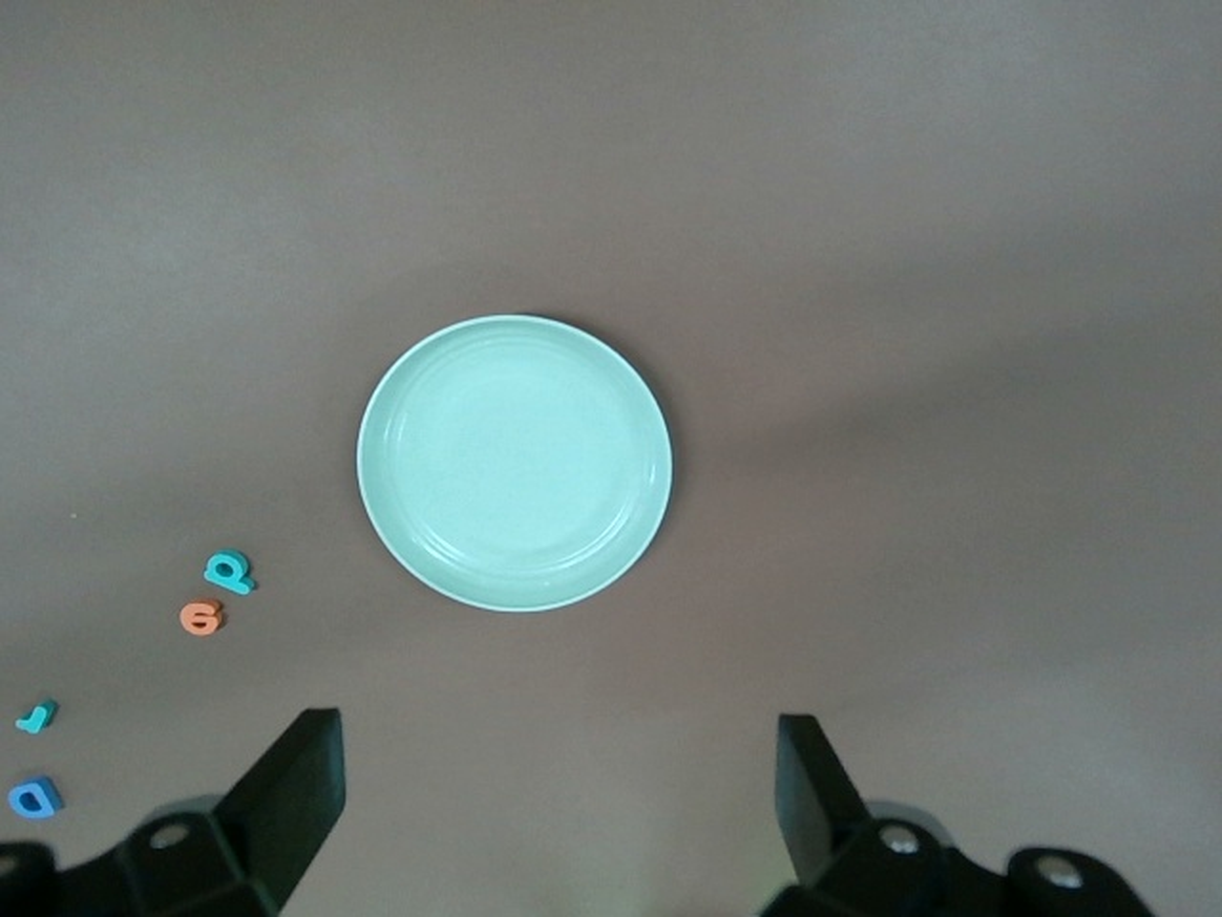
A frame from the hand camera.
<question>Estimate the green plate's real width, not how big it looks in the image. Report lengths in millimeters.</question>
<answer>200 mm.</answer>
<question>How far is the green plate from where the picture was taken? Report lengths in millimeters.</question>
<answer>487 mm.</answer>
